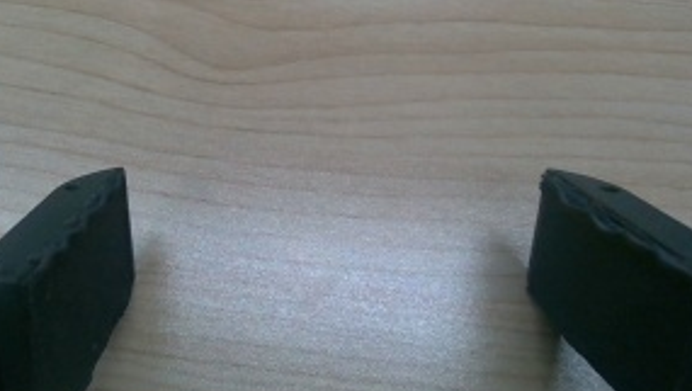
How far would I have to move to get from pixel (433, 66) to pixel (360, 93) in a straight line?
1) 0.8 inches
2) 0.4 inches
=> 1
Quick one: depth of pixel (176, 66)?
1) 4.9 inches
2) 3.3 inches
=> 1
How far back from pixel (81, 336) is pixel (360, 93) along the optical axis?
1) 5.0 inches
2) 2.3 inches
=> 2
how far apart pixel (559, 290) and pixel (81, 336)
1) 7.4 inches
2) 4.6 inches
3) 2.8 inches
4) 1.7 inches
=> 3
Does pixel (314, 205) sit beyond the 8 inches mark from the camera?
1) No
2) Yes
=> 1
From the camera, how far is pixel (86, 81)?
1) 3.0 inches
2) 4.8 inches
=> 2
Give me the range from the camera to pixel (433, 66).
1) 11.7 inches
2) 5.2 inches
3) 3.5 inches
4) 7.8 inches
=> 2
